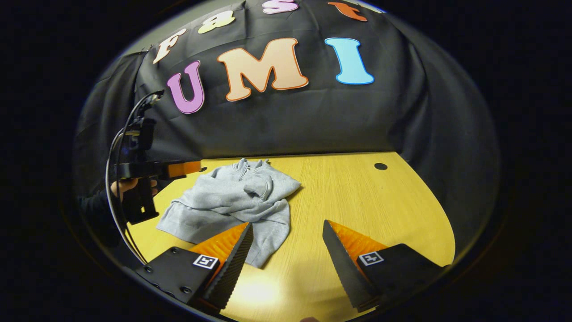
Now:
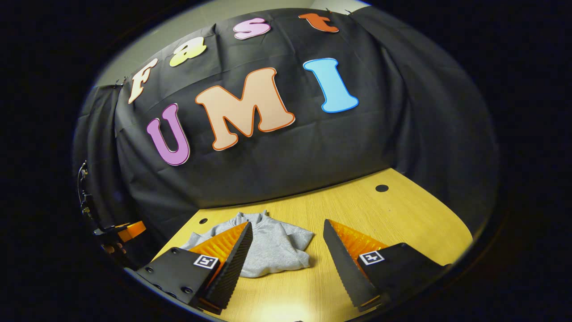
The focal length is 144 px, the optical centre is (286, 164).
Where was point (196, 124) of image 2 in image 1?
[214, 78]
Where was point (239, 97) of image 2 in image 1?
[259, 58]
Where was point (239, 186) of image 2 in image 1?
[244, 138]
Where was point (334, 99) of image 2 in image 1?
[350, 73]
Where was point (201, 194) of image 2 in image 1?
[207, 142]
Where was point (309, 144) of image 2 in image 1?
[318, 107]
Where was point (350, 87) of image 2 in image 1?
[368, 66]
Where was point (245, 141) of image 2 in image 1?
[257, 96]
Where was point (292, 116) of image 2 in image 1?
[305, 80]
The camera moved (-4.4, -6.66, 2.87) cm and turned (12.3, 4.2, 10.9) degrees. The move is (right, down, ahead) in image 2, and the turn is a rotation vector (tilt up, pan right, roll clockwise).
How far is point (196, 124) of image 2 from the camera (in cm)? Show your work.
Same point in image 1: (214, 78)
Lens distortion: too large to triangulate
Depth ≈ 52.3 cm
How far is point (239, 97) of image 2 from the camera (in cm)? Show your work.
Same point in image 1: (259, 58)
Lens distortion: too large to triangulate
Depth ≈ 50.5 cm
